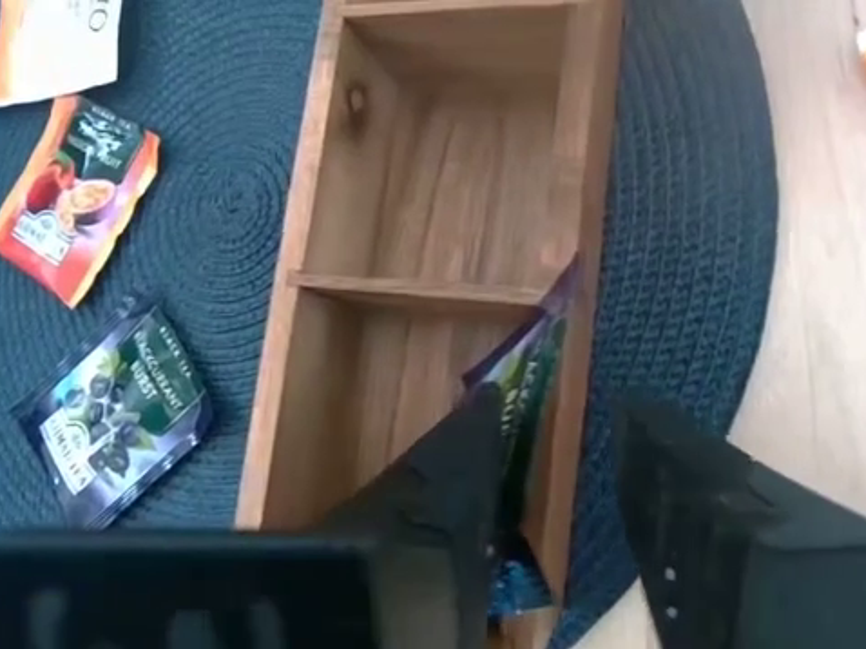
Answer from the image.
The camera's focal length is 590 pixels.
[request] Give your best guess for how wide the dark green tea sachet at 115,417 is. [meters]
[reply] 0.070 meters
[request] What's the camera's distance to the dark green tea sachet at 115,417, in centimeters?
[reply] 21.5 centimeters
